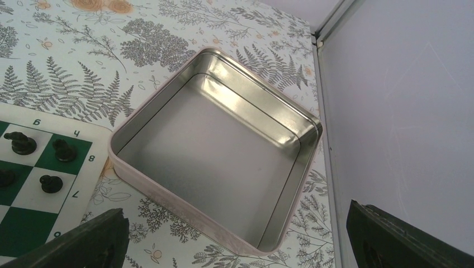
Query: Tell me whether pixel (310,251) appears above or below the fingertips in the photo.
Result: Below.
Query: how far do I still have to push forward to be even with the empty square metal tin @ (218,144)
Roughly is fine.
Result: 20 cm.
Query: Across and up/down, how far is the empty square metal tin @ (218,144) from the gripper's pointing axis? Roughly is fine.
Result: Left by 3 cm, down by 7 cm.
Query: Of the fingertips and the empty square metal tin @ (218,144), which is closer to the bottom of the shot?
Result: The fingertips.
